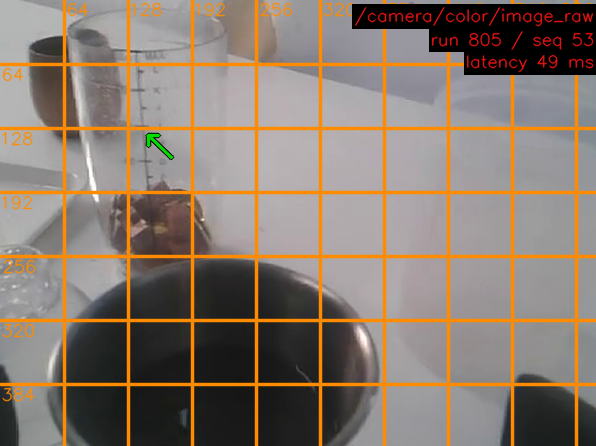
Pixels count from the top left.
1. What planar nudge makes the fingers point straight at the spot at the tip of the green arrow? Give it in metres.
0.057m left, 0.026m up
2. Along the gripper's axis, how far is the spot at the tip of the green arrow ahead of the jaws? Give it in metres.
roughly 0.239m
